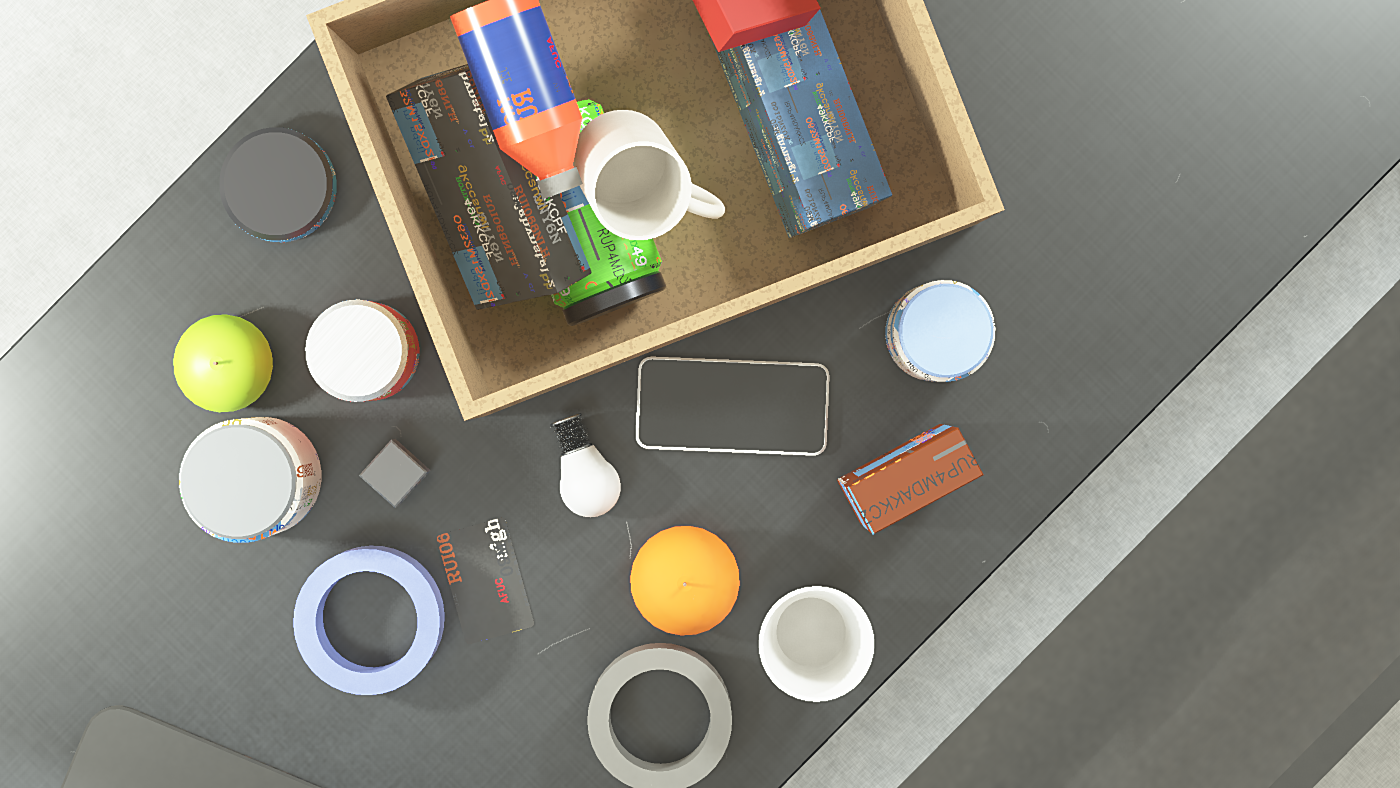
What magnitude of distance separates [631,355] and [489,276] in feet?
0.624

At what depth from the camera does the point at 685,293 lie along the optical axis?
2458 mm

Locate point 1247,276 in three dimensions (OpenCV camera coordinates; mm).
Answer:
(415, -89, 2462)

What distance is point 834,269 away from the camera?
224.1 cm

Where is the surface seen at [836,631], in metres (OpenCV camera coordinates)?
(0.103, 0.180, 2.459)

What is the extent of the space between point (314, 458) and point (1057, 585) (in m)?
1.081

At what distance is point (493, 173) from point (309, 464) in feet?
0.842

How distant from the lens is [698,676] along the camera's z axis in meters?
2.415

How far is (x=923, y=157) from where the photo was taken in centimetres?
245.8

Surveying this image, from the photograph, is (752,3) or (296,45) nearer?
(752,3)

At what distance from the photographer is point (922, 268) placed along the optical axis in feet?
8.075

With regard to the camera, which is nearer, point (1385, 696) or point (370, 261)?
point (1385, 696)

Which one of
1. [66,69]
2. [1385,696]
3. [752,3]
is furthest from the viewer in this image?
[66,69]

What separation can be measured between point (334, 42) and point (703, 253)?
0.354 metres

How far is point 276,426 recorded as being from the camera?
2368mm

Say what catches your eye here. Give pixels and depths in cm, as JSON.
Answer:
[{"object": "card", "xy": [485, 580], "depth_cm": 246.1}]

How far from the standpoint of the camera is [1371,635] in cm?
214.9

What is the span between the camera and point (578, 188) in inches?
93.39
